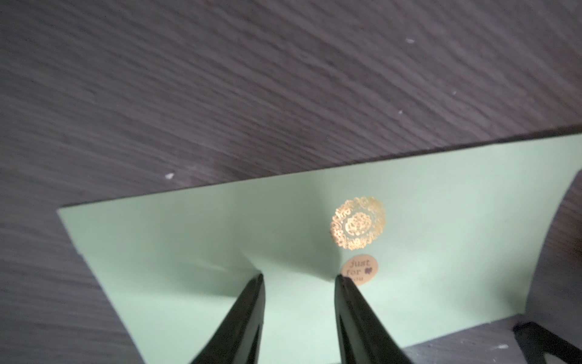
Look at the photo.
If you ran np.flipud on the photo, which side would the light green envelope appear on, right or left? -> left
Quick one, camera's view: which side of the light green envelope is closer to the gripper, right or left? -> right
